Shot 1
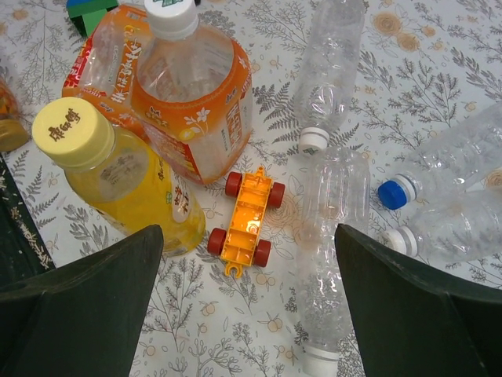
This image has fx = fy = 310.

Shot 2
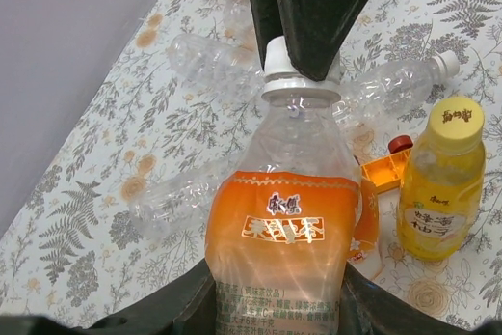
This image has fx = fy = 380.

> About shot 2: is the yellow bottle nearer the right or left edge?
Right.
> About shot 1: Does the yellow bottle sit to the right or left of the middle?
Left.
